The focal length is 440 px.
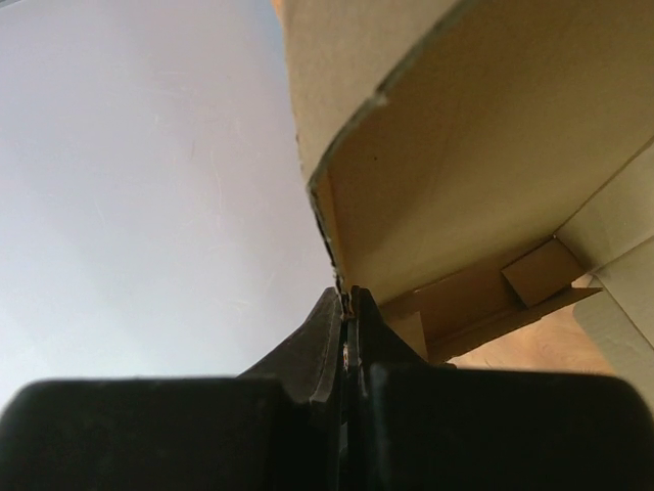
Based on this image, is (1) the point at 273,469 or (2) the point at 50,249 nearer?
(1) the point at 273,469

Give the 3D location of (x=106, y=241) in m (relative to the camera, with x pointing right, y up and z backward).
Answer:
(-0.318, 0.005, -0.646)

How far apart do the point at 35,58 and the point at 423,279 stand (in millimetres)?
624

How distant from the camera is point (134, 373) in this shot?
68.7 cm

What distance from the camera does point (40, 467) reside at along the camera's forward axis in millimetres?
31

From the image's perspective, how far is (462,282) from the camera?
0.256 m

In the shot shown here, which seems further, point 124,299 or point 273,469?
point 124,299

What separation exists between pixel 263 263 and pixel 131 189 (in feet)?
0.715

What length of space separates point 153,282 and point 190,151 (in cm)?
20.3

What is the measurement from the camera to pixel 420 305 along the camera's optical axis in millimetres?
253

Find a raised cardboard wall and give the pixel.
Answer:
[488, 133]

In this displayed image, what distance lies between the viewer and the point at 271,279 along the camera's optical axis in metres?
0.702

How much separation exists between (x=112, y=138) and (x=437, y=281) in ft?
1.809

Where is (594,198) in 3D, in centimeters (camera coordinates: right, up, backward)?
(13.5, 2.3, -21.4)

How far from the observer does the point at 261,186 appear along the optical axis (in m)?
0.672

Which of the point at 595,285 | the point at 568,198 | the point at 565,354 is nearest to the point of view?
the point at 568,198

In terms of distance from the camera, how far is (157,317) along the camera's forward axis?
0.678 meters

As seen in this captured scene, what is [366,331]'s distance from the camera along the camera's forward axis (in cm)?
9.9
